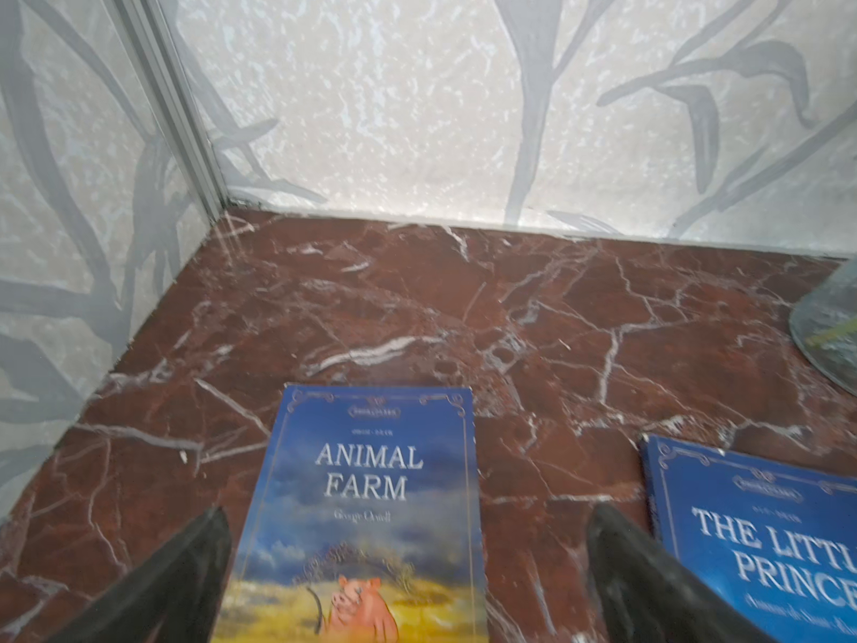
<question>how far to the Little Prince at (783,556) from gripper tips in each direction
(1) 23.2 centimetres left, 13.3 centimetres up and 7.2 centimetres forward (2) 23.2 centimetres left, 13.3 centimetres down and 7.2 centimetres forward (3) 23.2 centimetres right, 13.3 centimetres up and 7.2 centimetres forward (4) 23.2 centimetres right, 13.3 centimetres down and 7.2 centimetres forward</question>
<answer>4</answer>
